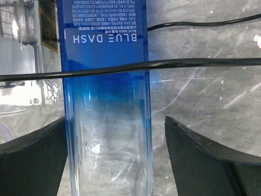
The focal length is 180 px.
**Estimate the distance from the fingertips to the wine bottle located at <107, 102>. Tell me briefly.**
About 35 millimeters from the wine bottle located at <107, 102>.

